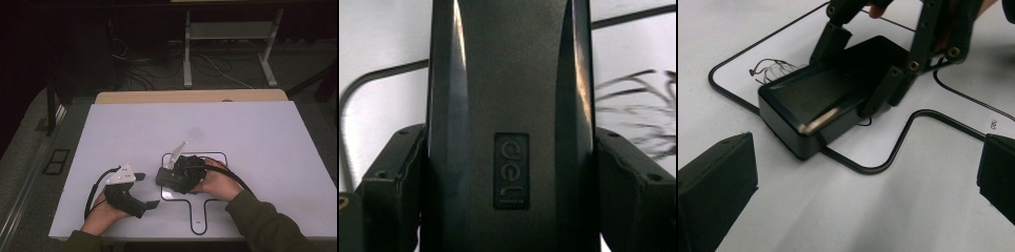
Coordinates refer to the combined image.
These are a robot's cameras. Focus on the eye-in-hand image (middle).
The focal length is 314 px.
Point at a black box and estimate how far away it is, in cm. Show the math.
Pixel: (510, 130)
Opposite edges: (427, 133), (591, 133)
Size in pixels = 591 - 427 = 164 px
Real size ~ 4.2 cm
Distance from the camera = focal length * real size / size in pixels = 314 * 4.2 / 164 = 8.0 cm
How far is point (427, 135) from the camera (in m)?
0.080
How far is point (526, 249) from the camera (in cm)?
7.5
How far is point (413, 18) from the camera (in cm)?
13.1
